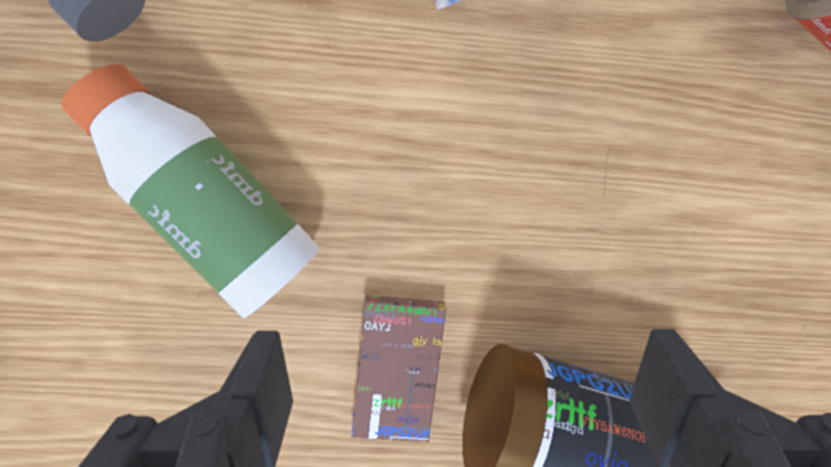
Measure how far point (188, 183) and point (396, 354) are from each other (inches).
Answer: 5
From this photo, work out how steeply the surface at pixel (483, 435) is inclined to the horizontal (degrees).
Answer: 90
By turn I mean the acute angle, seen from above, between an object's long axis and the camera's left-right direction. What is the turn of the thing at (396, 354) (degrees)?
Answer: 83
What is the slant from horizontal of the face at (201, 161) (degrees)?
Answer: 46
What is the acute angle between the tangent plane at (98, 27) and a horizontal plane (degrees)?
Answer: 90
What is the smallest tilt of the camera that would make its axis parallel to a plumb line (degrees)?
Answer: 11
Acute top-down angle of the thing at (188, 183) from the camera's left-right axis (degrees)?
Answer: 50
